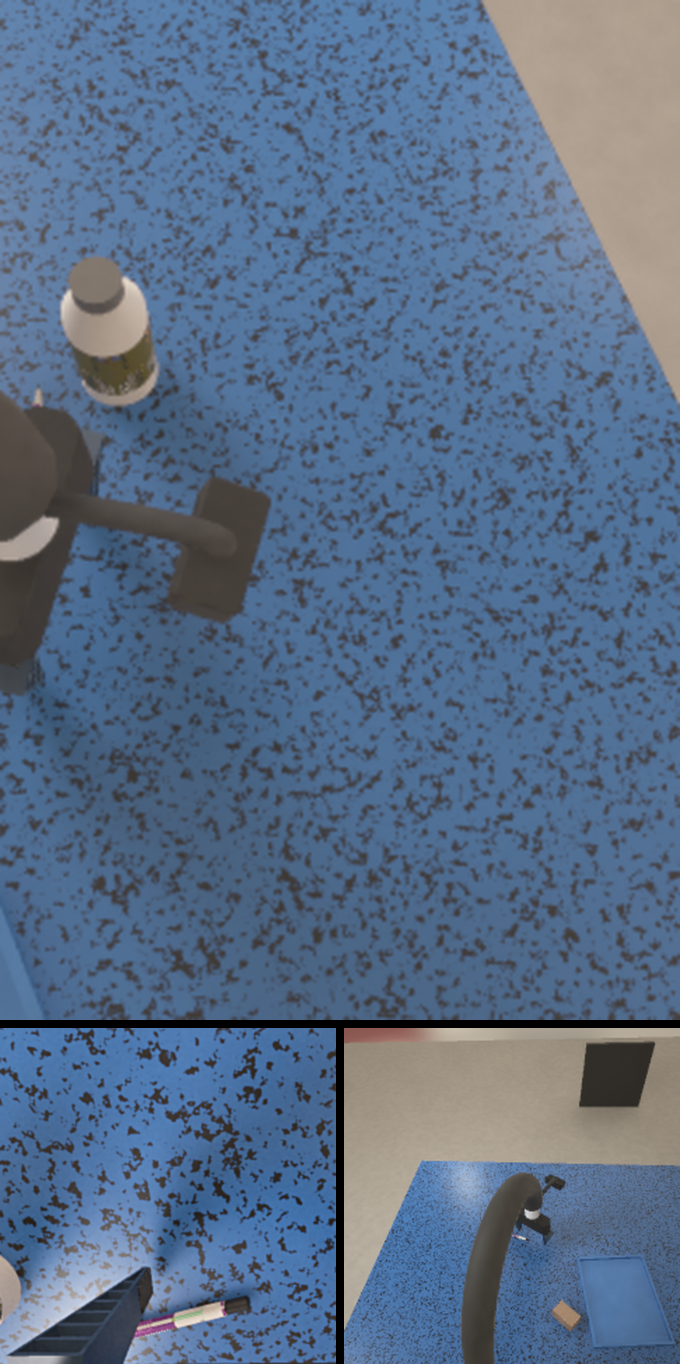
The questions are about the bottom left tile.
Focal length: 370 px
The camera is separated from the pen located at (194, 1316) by twenty centimetres.
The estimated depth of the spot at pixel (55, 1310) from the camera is twenty-three centimetres.
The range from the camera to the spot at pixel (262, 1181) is eighteen centimetres.
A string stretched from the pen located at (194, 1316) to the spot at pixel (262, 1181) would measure eight centimetres.
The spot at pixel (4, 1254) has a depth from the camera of twenty-three centimetres.
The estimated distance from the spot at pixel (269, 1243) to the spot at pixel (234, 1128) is six centimetres.
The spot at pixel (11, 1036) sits eighteen centimetres from the camera.
